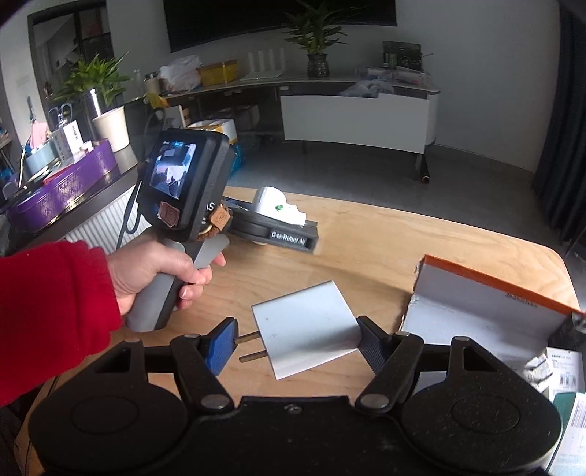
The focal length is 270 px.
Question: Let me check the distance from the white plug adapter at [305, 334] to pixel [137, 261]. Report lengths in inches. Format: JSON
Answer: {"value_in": 5}

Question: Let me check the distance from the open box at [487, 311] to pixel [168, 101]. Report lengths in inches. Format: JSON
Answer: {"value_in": 59}

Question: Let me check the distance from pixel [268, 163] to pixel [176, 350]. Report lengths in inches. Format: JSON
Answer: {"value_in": 51}

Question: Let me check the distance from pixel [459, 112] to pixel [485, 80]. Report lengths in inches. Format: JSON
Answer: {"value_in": 9}

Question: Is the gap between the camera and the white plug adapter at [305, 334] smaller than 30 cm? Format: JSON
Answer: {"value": true}

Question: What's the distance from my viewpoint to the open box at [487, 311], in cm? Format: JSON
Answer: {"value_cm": 20}

